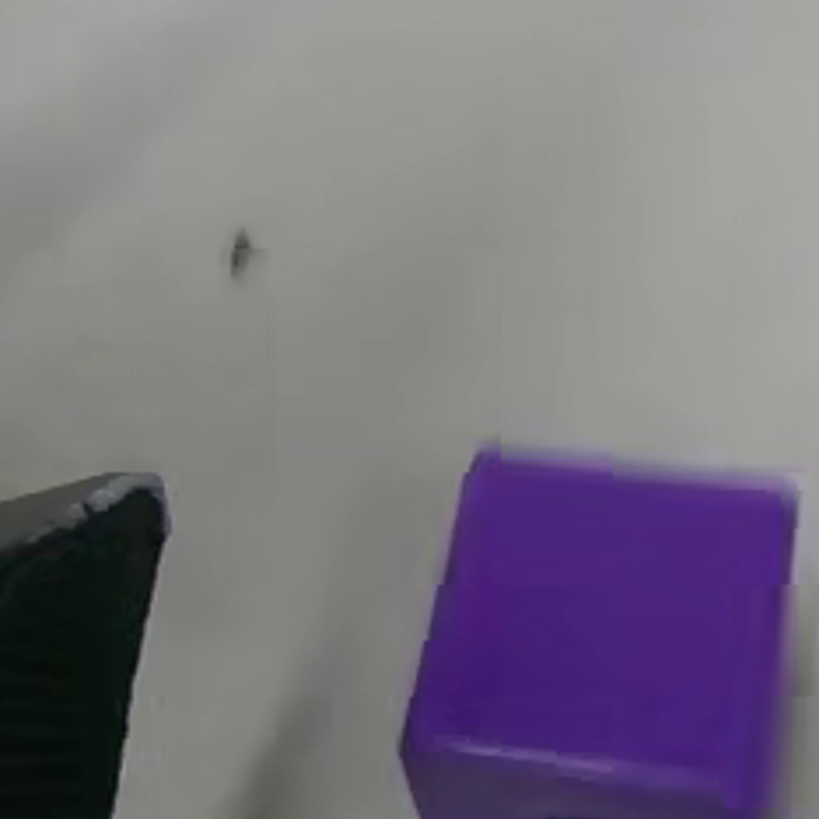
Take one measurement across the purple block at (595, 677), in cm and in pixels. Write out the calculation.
Real size ≈ 2.8 cm
Edges: (421, 653), (789, 705)
Size in the image = √((789 − 421)² + (705 − 653)²) = 372 px
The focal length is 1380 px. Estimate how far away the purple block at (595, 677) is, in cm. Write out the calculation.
Depth = focal length × real size ÷ size in the image = 1380 × 2.8 ÷ 372 = 10.4 cm
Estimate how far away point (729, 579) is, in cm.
10.8
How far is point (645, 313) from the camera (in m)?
0.16
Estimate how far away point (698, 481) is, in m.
0.11
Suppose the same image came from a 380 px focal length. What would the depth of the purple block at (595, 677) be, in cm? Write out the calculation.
Depth = focal length × real size ÷ size in the image = 380 × 2.8 ÷ 372 = 2.9 cm
